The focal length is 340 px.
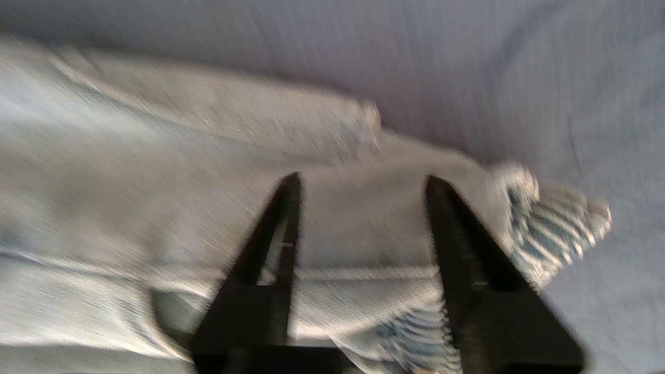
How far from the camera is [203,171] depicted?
0.139 metres

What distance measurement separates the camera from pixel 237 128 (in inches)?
5.43

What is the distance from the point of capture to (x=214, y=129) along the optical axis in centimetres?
13.8

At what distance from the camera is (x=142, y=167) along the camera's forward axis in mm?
139

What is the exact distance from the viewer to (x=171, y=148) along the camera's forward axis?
0.139 meters

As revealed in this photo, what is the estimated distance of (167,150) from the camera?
13.9 cm

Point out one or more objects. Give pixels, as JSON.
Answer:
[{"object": "ribbed waistband", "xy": [550, 229]}]
